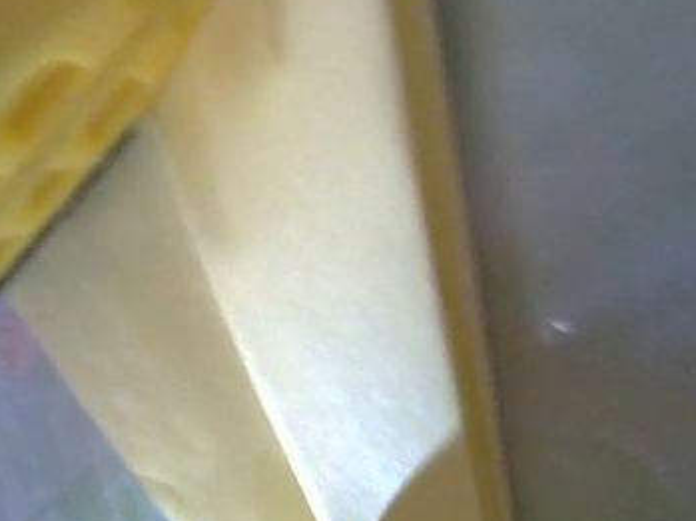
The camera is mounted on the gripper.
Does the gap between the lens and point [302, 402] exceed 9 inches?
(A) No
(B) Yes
(A)
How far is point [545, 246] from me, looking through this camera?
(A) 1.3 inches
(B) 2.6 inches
(B)
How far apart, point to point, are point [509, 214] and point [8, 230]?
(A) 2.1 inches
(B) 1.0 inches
(A)
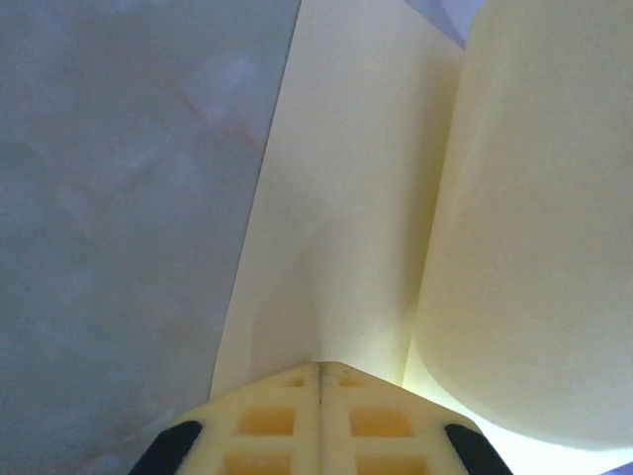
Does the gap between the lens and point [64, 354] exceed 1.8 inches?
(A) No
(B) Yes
(B)
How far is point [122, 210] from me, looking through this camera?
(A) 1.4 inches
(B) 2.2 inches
(B)
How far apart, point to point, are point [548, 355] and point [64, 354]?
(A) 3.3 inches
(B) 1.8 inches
(A)
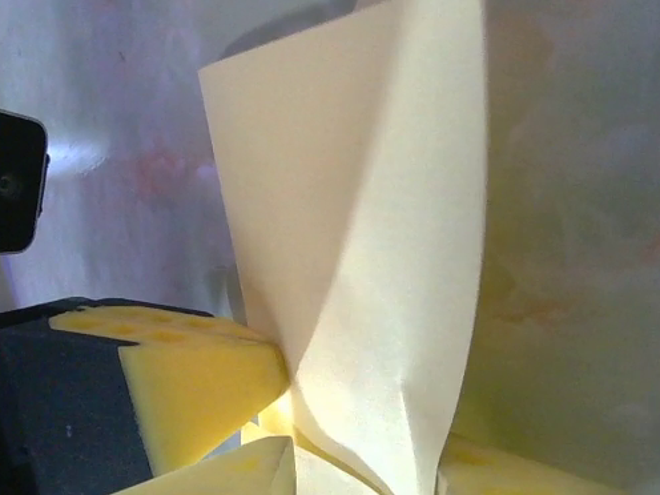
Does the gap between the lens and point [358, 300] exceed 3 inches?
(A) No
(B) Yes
(B)
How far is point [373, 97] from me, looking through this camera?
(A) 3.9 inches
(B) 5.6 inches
(A)
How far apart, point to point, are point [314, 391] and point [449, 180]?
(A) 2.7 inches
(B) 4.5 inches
(A)
